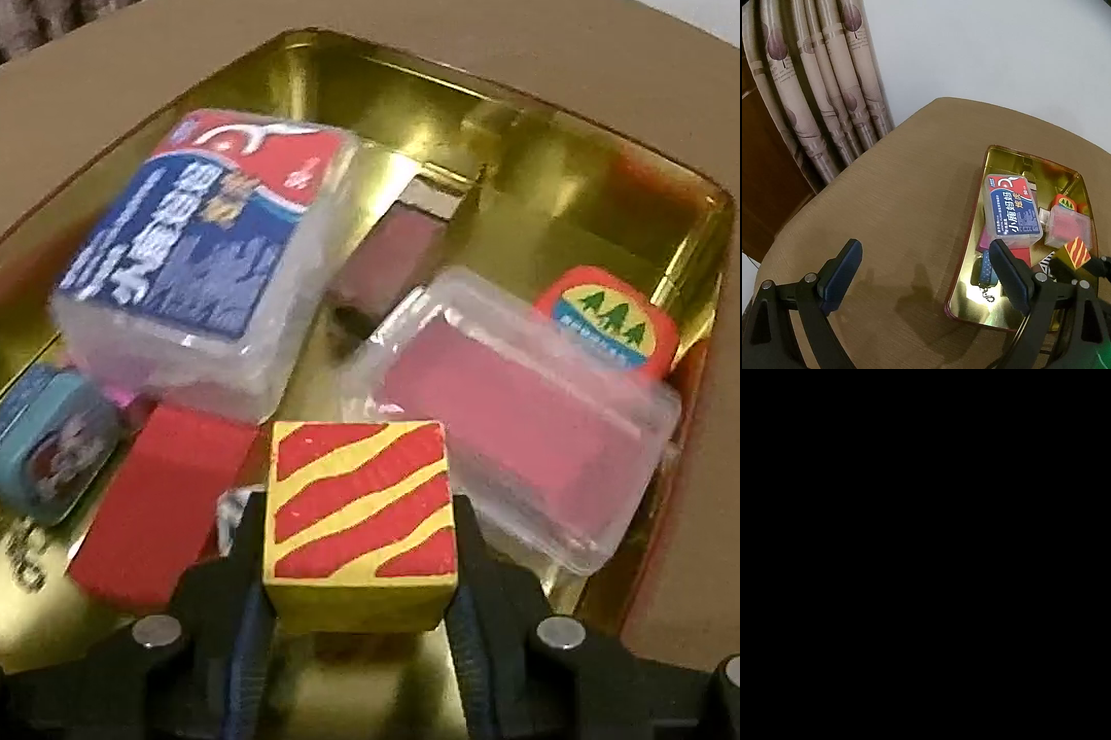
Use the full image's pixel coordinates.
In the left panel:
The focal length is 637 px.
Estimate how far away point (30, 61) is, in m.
0.348
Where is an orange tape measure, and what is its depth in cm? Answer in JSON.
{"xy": [611, 327], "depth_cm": 16.6}
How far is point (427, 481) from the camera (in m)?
0.107
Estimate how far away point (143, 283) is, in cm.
13.8
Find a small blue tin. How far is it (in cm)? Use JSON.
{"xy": [48, 444], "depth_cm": 13.8}
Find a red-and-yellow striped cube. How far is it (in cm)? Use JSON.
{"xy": [357, 517], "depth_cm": 10.3}
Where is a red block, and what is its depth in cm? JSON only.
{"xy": [165, 517], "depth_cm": 14.0}
